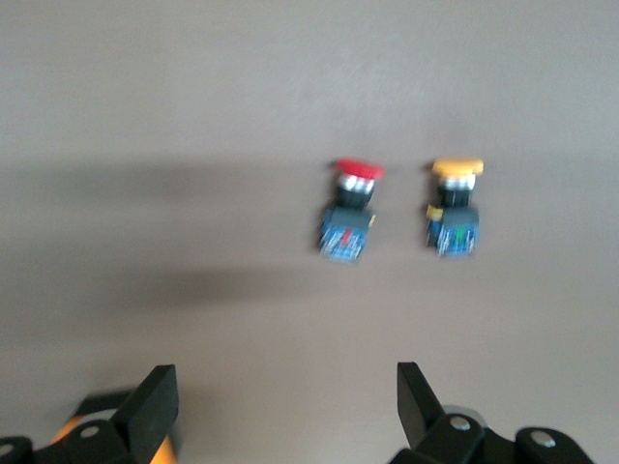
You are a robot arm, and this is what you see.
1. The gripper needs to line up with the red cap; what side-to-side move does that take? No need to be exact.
Right 4 cm
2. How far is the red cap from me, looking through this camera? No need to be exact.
28 cm
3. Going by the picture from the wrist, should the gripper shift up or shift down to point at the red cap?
Up
